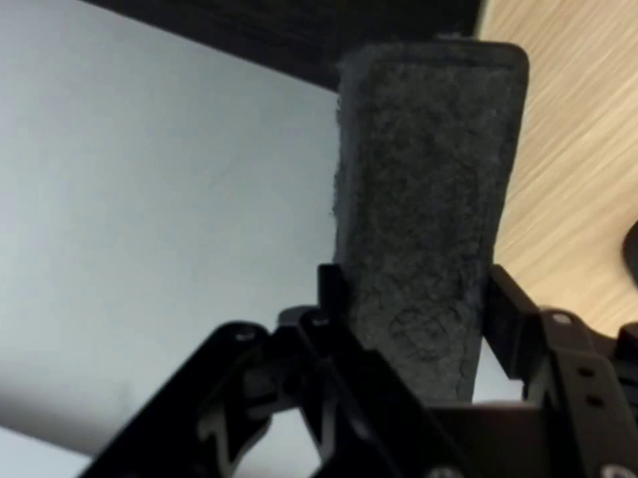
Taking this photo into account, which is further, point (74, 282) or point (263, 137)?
point (263, 137)

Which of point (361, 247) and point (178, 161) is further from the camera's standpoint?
point (178, 161)

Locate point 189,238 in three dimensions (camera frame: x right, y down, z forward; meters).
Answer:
(-0.137, 0.000, 0.516)

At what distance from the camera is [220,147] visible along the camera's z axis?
2.201 ft

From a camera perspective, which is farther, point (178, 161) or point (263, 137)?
point (263, 137)

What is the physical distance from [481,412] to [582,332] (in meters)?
0.043

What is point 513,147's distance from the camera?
5.48 inches

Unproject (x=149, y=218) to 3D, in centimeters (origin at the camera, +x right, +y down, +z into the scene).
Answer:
(-18.2, -2.2, 52.3)

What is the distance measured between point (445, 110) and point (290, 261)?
41.6 centimetres

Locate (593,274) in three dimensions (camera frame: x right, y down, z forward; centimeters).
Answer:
(17.0, 2.2, 30.2)

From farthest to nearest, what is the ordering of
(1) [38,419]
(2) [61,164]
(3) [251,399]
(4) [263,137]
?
(4) [263,137] → (2) [61,164] → (1) [38,419] → (3) [251,399]

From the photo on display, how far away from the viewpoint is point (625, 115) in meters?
0.241

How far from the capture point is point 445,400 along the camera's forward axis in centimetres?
16.2

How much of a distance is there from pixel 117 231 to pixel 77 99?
25.9 centimetres

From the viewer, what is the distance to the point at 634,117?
241 mm

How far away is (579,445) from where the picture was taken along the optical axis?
0.074 metres

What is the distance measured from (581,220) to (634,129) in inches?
2.25

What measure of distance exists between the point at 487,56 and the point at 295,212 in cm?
48.5

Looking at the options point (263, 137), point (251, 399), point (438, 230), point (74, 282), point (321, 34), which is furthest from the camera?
point (321, 34)

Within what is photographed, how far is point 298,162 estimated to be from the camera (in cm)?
70.0

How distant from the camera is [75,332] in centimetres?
39.6

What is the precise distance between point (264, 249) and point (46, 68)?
41.8cm

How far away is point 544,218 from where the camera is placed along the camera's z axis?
0.929ft
